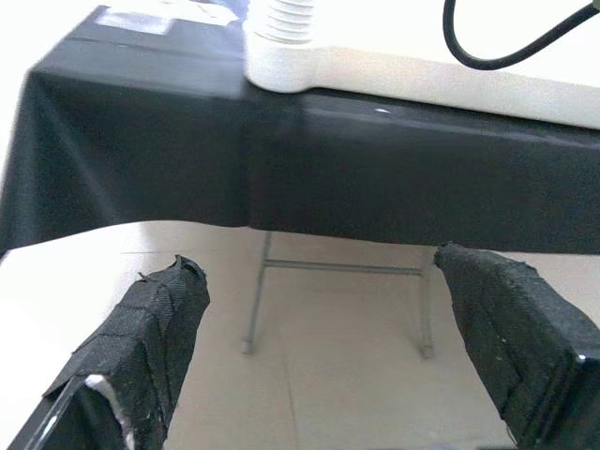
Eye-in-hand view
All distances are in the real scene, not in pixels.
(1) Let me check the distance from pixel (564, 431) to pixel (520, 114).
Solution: 32.5 cm
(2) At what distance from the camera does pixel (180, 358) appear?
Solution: 8.2 cm
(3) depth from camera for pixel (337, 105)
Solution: 29.4 cm
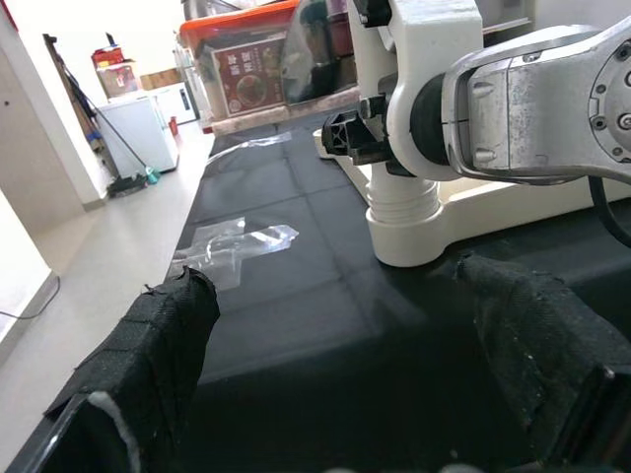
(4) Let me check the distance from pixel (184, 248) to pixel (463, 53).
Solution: 32.6 cm
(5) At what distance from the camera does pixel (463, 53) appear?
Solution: 20.3 cm
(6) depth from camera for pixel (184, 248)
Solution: 42.5 cm
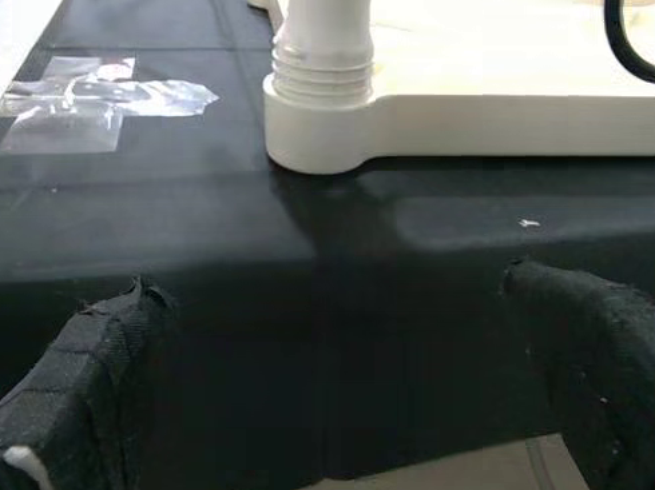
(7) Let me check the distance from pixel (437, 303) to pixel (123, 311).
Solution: 17.7 cm
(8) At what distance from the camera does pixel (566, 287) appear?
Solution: 8.7 cm
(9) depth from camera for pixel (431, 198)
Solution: 26.8 cm
